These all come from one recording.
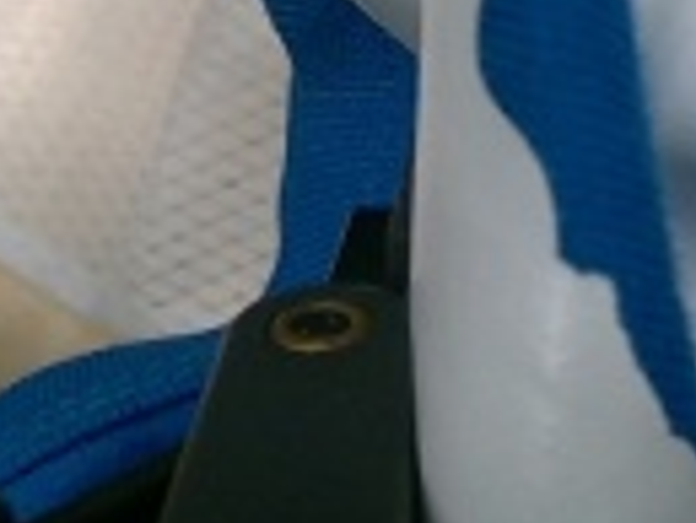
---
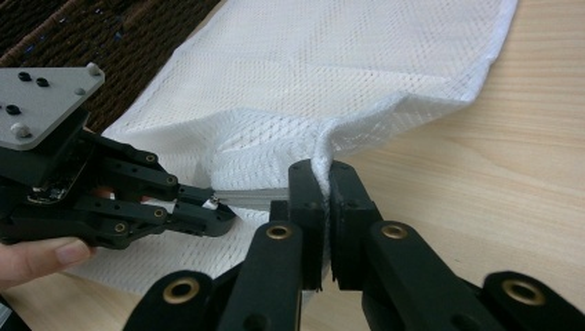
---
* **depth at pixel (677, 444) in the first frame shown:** 6.5 cm
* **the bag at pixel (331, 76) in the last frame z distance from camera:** 29.5 cm
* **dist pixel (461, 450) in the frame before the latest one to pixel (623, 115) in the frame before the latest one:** 2.1 cm
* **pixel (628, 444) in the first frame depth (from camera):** 6.5 cm
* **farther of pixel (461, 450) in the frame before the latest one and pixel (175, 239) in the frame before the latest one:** Pixel (175, 239) in the frame before the latest one
